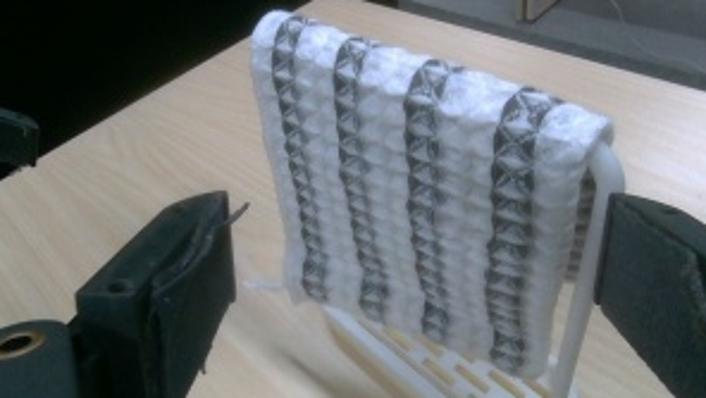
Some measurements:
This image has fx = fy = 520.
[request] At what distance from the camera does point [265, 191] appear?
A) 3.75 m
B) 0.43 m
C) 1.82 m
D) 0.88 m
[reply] B
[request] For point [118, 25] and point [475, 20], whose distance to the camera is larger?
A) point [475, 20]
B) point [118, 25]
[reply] A
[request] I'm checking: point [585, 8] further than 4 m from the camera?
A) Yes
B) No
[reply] B
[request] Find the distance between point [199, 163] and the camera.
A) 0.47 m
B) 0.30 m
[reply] A
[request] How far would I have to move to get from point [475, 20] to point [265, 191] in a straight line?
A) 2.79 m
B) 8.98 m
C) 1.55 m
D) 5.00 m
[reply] C
